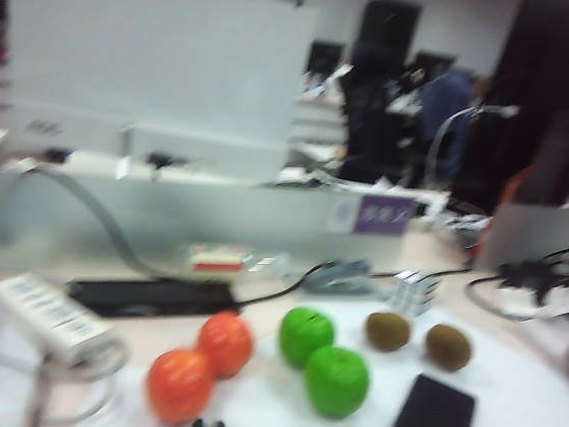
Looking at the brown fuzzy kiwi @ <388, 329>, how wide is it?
My estimate is 6.2 centimetres.
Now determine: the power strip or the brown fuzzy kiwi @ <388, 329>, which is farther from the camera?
The brown fuzzy kiwi is further away.
